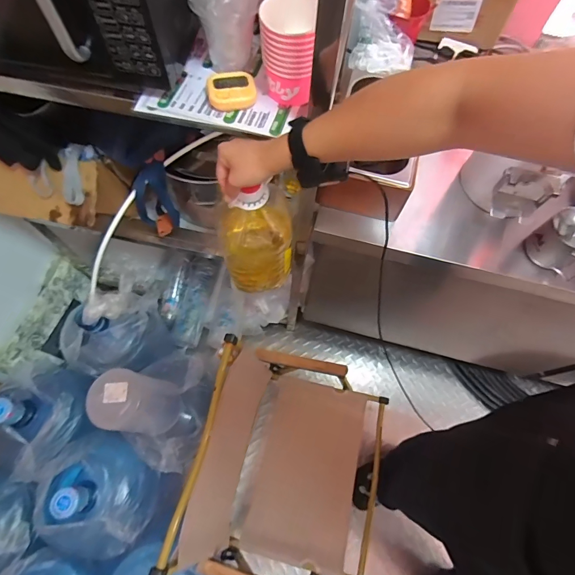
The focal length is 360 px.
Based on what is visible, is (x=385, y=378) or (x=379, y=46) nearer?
(x=379, y=46)

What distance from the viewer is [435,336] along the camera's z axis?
3.794 feet

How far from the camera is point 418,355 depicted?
136.9cm

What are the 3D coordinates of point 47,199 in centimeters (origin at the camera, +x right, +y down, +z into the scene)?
(-51.4, -18.9, 77.5)

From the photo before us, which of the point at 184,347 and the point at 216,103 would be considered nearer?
the point at 216,103

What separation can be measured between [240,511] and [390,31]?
4.568ft

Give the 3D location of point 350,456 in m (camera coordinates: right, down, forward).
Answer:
(0.181, 0.490, 1.047)

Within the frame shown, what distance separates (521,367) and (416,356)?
1.105 feet

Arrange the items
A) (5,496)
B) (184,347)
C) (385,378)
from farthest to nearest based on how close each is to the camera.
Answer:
(385,378)
(184,347)
(5,496)

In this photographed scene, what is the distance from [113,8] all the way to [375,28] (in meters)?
0.562

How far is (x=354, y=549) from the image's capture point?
114.6cm

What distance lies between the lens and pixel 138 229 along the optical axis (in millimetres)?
954

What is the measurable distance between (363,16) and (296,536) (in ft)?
4.053

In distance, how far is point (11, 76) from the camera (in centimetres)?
53.1

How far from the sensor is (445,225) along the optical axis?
715mm

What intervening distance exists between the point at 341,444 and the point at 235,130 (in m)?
0.900

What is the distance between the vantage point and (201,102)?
52.0cm

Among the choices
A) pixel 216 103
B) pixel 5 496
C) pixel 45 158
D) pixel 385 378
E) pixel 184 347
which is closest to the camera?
pixel 216 103

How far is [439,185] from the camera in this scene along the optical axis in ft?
2.649

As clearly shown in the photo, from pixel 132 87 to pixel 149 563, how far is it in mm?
973

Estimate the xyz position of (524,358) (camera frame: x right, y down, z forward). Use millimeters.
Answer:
(738, 220, 1126)

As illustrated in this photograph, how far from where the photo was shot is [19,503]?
0.864 meters
